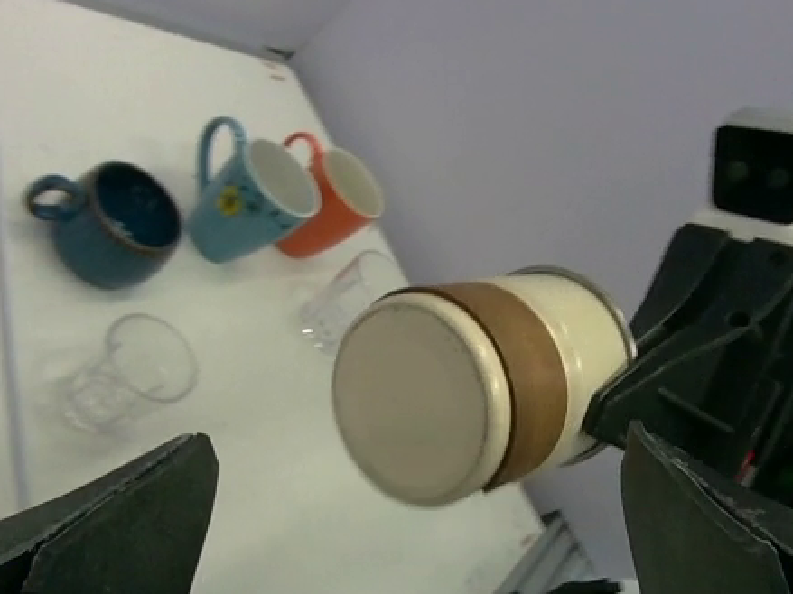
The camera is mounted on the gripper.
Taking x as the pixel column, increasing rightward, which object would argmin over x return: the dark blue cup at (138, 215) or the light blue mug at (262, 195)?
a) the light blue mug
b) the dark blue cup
b)
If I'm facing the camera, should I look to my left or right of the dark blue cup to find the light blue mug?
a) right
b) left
b)
